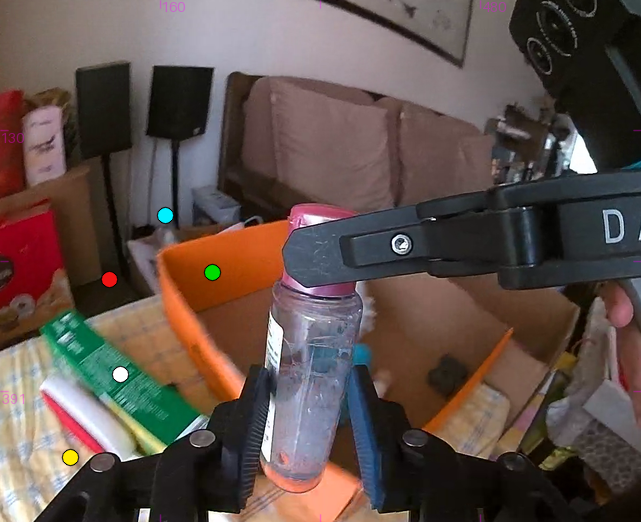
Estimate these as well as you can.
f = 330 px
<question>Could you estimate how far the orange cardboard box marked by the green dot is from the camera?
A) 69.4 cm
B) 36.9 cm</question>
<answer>B)</answer>
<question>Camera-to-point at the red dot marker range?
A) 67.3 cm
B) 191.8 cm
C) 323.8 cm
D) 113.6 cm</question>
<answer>A)</answer>
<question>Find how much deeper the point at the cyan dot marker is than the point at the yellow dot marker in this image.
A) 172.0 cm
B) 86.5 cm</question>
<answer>B)</answer>
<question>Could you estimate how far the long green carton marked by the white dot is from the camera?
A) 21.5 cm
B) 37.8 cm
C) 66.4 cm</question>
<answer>A)</answer>
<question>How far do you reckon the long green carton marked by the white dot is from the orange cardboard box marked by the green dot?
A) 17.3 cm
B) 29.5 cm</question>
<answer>A)</answer>
